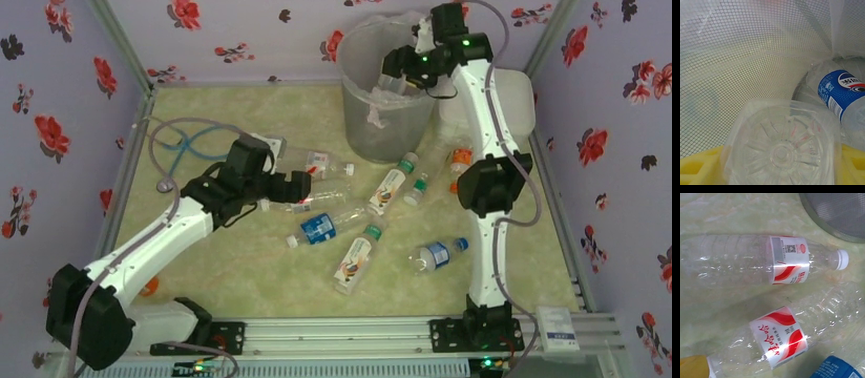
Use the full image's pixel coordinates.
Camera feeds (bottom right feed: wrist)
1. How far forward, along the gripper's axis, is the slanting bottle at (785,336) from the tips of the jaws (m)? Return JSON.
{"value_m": 0.085}
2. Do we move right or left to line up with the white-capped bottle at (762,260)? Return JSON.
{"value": "left"}
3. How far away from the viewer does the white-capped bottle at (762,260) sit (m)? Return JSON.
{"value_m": 0.228}
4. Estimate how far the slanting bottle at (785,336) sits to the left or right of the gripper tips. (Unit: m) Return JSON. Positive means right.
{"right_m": -0.013}
